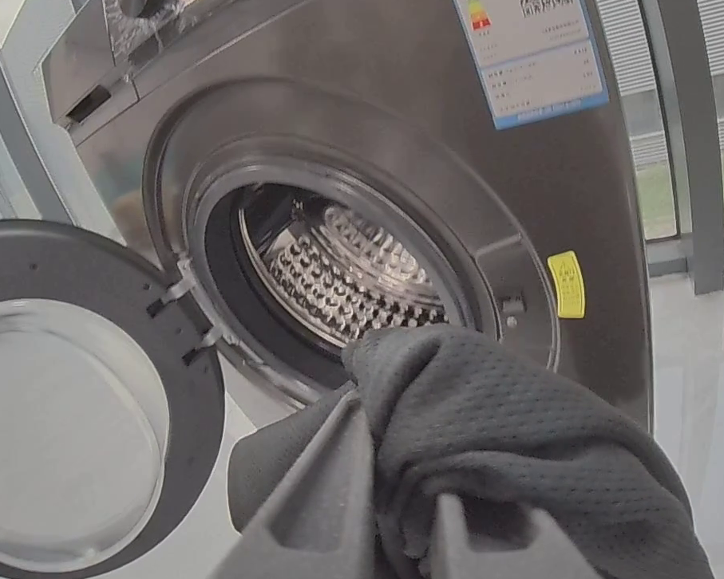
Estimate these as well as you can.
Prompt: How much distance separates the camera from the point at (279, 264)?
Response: I'd estimate 598mm.

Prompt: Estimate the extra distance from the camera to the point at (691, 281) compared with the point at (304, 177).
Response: The gap is 456mm.

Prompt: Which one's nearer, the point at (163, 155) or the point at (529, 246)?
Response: The point at (529, 246) is in front.

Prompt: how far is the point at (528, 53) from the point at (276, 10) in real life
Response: Roughly 165mm.

